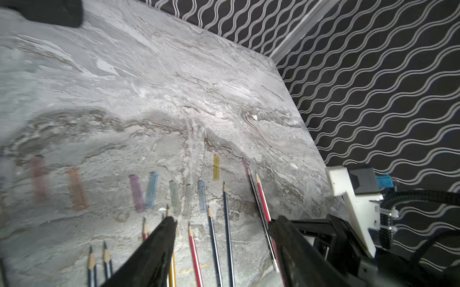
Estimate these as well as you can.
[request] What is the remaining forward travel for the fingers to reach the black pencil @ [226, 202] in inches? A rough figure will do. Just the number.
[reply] 6
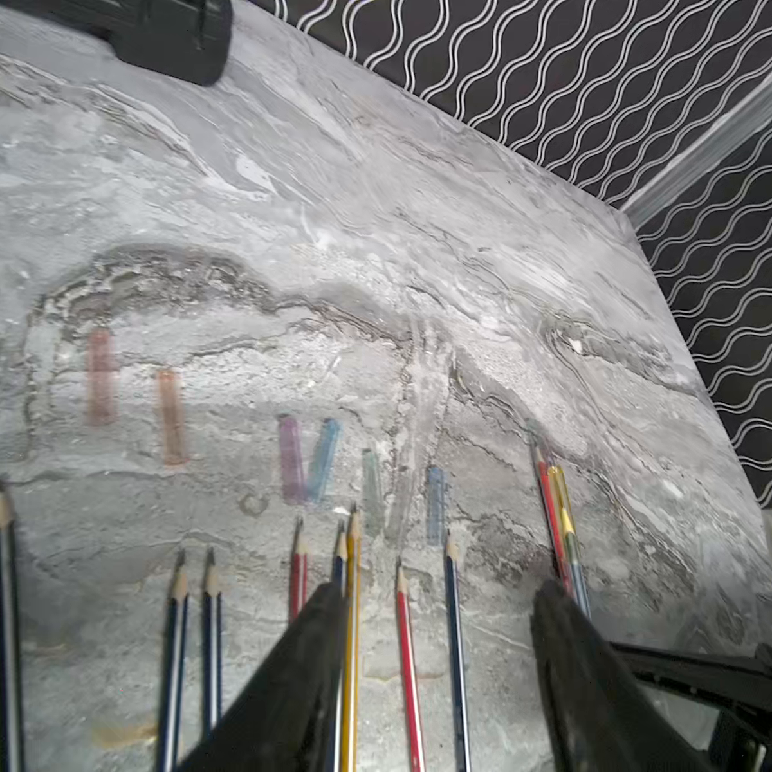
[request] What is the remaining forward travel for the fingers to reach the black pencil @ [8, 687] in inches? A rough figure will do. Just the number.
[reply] 1
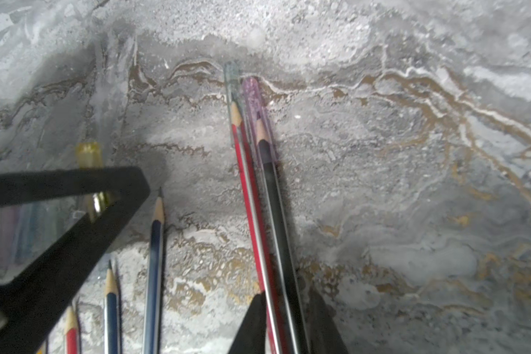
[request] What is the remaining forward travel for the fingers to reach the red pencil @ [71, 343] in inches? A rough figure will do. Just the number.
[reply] 1
